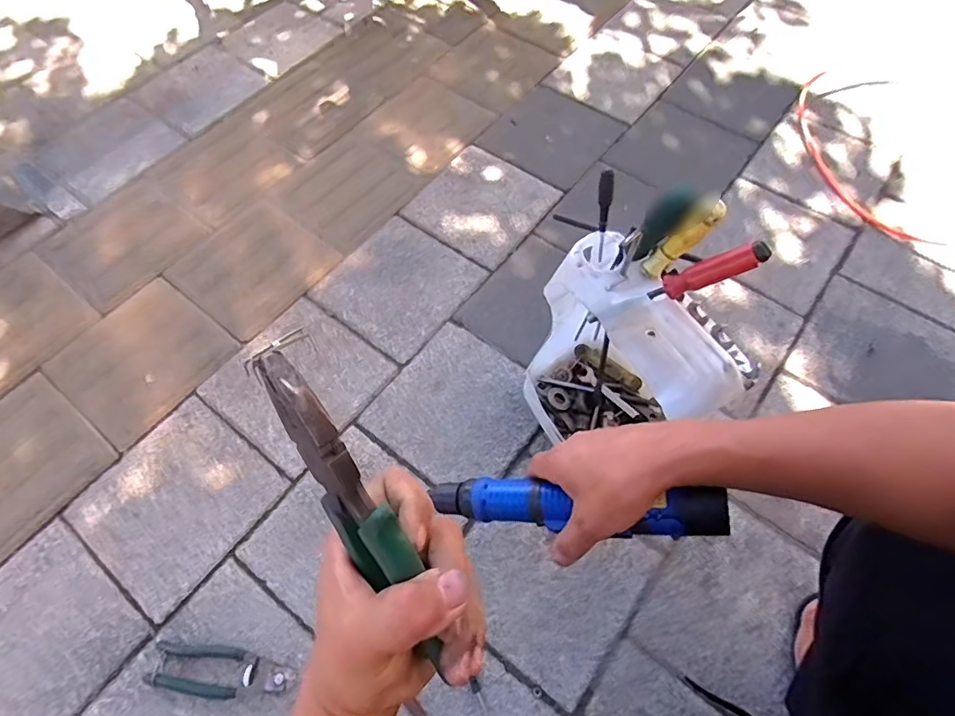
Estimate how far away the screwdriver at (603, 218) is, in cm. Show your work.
Opposite edges: (606, 169), (601, 260)
Physical span across the line of sight ~ 10.3 cm
Span in the image = sqrt((606 - 601)**2 + (260 - 169)**2) = 91 px
Focal length ~ 520 px
Depth = focal length * physical span / span in the image = 520 * 10.3 / 91 = 58.9 cm
